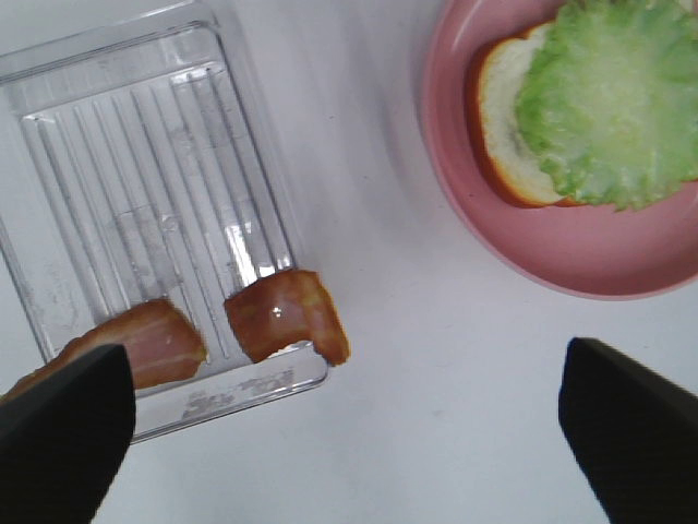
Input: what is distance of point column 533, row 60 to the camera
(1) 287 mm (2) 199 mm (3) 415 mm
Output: 1
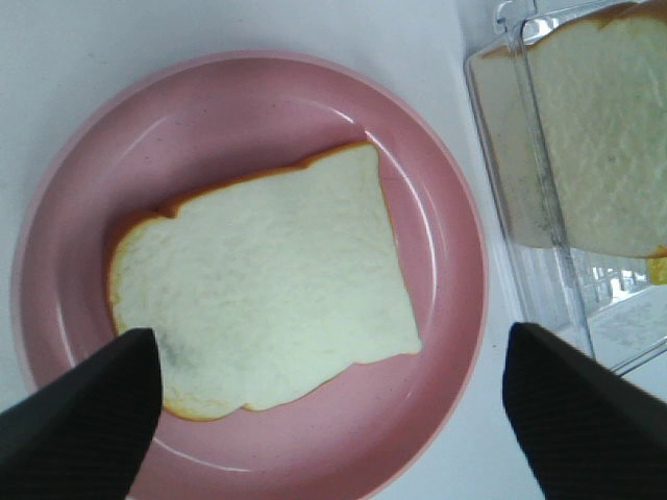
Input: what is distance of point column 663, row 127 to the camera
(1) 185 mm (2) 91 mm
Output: 1
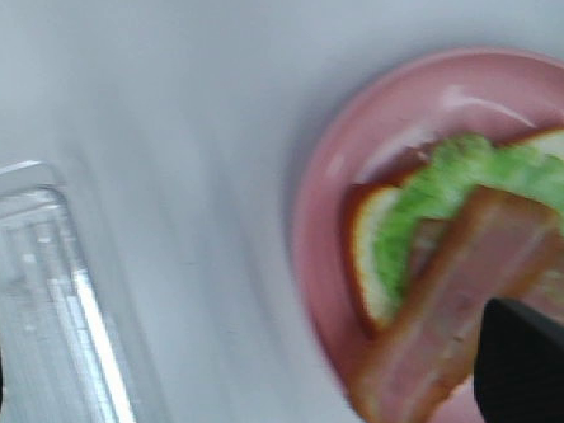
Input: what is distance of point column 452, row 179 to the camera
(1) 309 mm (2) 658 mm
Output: 1
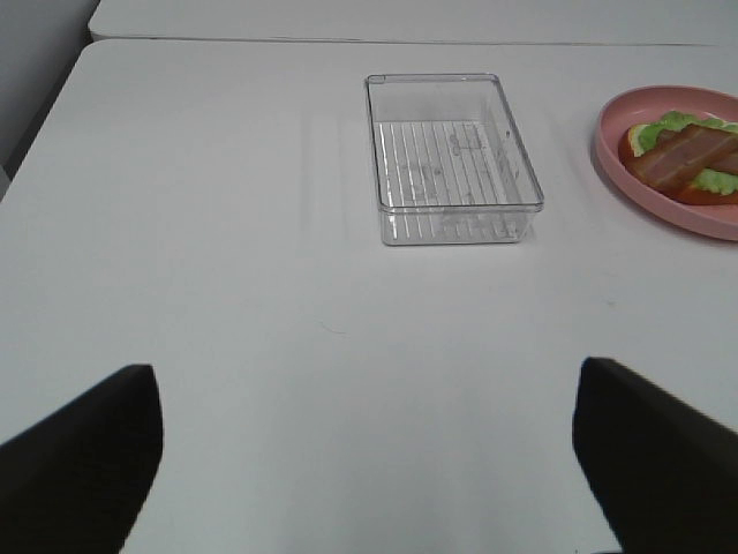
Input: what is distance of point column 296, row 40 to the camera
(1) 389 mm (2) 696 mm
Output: 2
